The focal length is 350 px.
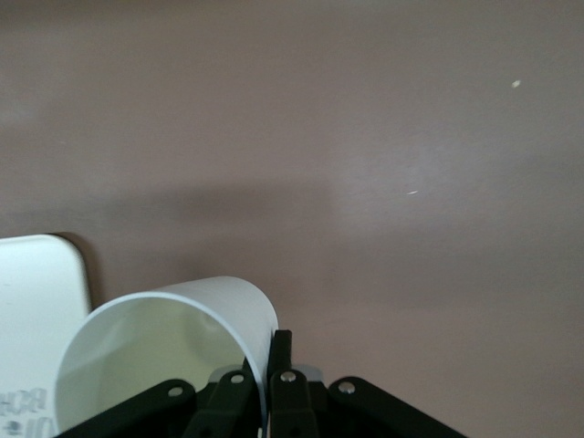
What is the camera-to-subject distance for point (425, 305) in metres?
0.321

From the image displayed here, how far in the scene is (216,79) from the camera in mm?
311

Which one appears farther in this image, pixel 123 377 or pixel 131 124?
pixel 131 124

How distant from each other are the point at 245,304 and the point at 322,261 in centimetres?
17.6

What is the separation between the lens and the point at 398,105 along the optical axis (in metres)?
0.308

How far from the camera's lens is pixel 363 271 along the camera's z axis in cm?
32.0

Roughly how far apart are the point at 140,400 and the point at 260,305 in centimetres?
7.9

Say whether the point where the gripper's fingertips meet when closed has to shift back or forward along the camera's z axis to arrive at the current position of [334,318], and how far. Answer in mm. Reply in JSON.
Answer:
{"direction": "forward", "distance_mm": 160}

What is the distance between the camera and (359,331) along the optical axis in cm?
32.4

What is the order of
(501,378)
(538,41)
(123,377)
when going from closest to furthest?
(123,377) < (538,41) < (501,378)

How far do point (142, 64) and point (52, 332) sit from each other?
10.36 inches

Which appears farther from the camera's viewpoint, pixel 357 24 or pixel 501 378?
pixel 501 378

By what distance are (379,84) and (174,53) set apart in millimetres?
182

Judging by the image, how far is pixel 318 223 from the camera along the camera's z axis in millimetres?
318

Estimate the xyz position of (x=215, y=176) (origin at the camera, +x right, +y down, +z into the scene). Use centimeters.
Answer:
(-7.0, -3.9, 31.7)

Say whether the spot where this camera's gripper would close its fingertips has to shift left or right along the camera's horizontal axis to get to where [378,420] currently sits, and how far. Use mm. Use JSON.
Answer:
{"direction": "right", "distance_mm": 33}

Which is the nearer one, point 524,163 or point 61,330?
point 524,163

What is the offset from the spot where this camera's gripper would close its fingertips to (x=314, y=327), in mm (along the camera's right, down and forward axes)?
(29, 39, 162)

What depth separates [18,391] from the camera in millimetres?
336

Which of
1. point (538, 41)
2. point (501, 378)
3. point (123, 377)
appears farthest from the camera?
point (501, 378)

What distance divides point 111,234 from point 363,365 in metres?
0.263

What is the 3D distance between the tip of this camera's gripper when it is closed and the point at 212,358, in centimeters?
5.4

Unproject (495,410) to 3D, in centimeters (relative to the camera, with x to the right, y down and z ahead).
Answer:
(18.8, 17.7, 32.6)

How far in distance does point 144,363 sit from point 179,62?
0.255 metres

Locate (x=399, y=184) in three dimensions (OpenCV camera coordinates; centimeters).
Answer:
(9.3, -3.2, 31.3)

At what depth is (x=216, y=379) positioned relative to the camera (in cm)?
12.8

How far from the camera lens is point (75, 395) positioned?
5.11 inches
